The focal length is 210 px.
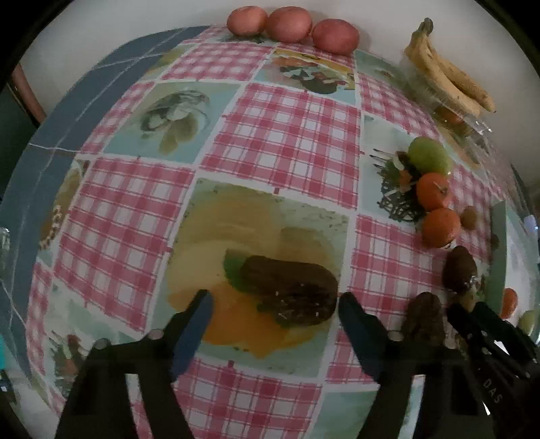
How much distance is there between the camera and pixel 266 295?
0.109 metres

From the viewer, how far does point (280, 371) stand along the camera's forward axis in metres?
0.111

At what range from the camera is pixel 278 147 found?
0.155 meters

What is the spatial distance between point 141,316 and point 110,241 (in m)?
0.062

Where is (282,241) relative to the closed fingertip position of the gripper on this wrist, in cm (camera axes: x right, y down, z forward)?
(0.6, -3.2, 0.4)

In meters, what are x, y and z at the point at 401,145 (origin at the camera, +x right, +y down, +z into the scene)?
(0.134, -0.096, 0.171)

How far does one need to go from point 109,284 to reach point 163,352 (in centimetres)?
9.5

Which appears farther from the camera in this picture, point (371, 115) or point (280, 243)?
point (371, 115)

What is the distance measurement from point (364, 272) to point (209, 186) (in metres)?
0.126

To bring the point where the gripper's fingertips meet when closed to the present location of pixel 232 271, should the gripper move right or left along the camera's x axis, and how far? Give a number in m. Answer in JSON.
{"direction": "left", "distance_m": 0.026}

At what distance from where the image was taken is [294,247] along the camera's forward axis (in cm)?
13.4

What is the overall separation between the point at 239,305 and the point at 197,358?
1.81 inches

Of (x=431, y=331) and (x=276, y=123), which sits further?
(x=276, y=123)

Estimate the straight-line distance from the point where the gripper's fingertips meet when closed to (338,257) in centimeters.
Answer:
4.9

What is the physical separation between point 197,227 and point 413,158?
19.7 cm

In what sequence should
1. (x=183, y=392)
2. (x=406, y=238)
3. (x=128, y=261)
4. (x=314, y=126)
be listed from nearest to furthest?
(x=183, y=392) → (x=128, y=261) → (x=406, y=238) → (x=314, y=126)

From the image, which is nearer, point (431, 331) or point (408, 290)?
point (431, 331)

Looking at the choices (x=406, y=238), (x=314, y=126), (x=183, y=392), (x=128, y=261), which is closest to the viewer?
(x=183, y=392)

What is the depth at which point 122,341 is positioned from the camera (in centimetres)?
10.3

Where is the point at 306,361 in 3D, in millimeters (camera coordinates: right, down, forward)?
(21, 79, 114)

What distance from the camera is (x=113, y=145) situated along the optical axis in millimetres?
145

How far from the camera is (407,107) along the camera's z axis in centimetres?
19.5

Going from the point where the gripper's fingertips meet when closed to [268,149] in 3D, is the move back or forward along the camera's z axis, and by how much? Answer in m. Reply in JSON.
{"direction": "forward", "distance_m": 0.023}

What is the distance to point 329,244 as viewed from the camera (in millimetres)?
137

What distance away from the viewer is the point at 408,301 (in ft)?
0.427

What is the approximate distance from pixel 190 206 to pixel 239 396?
5.21 inches

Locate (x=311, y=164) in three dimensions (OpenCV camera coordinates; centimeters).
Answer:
(3.0, -5.7, 15.4)
